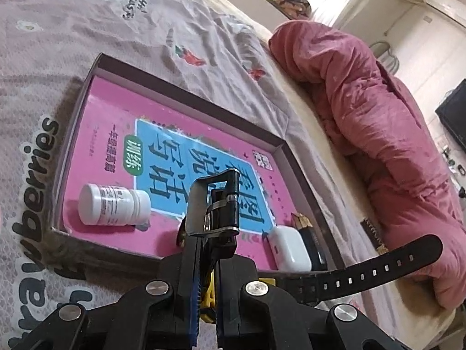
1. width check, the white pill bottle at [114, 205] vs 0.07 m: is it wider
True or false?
false
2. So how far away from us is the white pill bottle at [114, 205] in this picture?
Close to 0.174 m.
